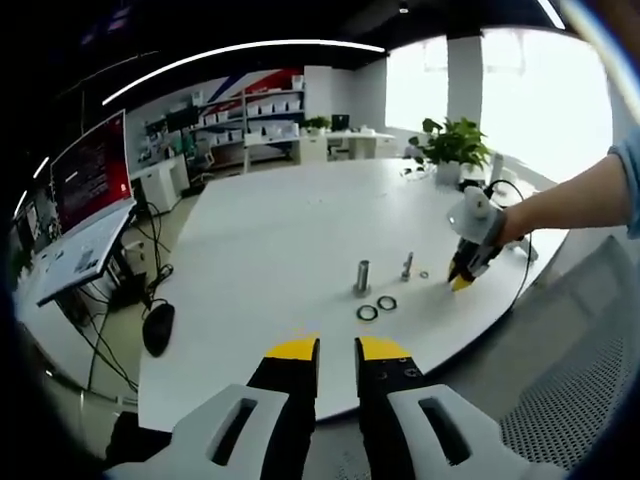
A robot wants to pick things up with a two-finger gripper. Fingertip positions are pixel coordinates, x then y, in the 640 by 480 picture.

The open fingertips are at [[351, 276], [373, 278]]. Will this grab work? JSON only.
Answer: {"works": true}

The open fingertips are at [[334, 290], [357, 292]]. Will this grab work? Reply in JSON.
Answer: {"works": false, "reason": "misses"}

